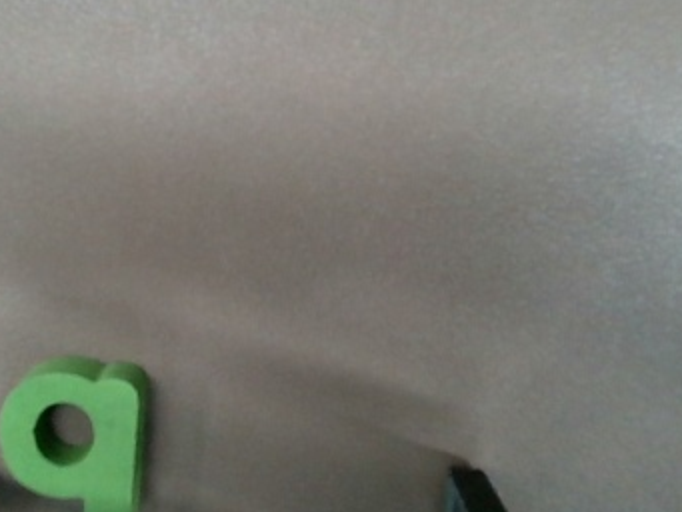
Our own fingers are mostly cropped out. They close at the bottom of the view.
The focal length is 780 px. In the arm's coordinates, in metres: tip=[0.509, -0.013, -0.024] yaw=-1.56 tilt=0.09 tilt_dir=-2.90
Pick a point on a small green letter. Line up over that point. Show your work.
Small green letter: at (97, 473)
Going straight down, the gripper lands at: (217, 505)
Offset right in the image ≈ -0.020 m
Offset up in the image ≈ 0.021 m
Image right, in the arm's axes = (cos(yaw), sin(yaw)) = (cos(-1.56), sin(-1.56)) = (0.011, -1.000)
Image up, in the arm's axes = (-sin(yaw), cos(yaw)) = (1.000, 0.011)
Move = offset right × image right + offset up × image up = -0.020 × (0.011, -1.000) + 0.021 × (1.000, 0.011) = (0.021, 0.020) m
Target = tip + move = (0.509, -0.013) + (0.021, 0.020) = (0.530, 0.007) m
Distance to move = √(0.021² + 0.020²) = 0.029 m
Already lined up (within 0.02 m)? 0.029 ≥ 0.02, so no
